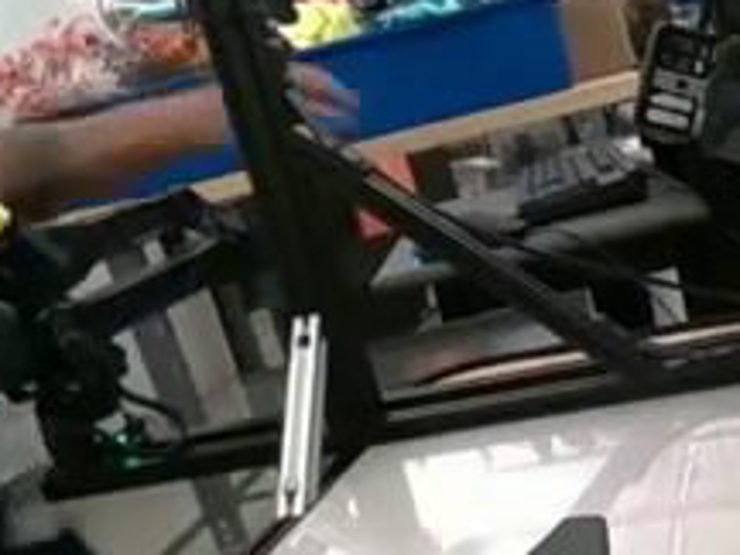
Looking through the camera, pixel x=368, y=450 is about 34.8 inches away.
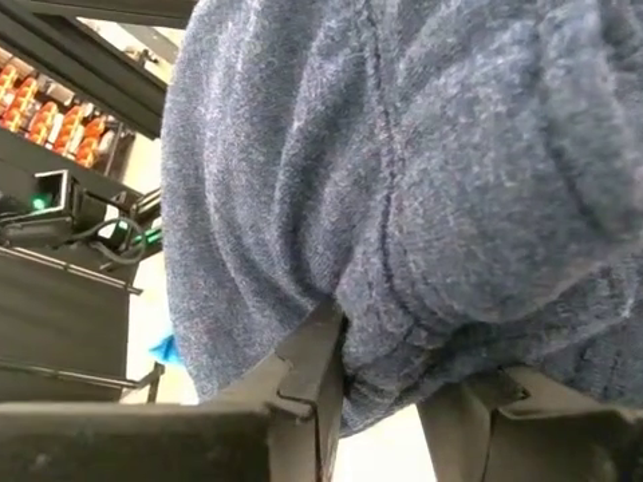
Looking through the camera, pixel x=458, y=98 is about 2.6 inches away.
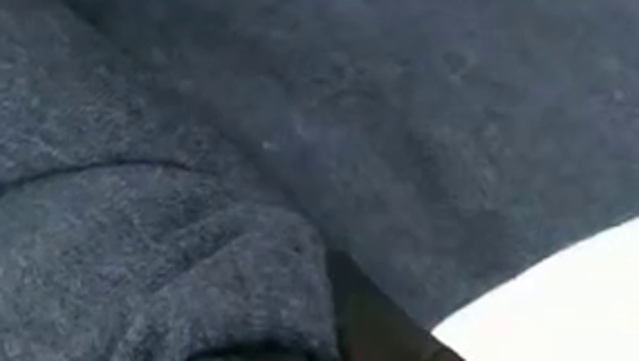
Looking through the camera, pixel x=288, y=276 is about 3.6 inches away.
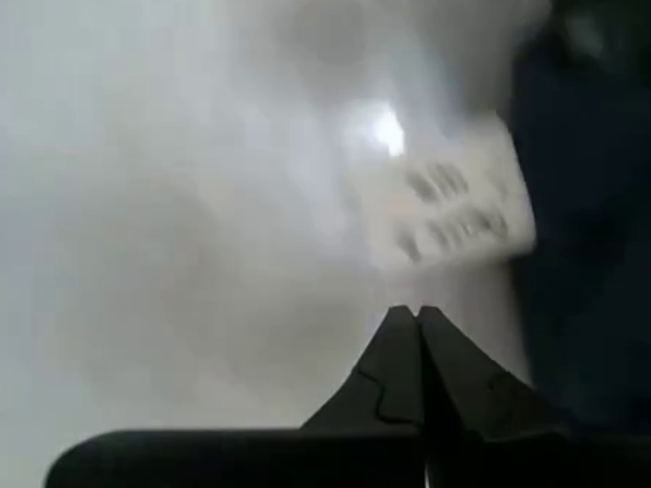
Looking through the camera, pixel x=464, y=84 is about 6.0 inches away.
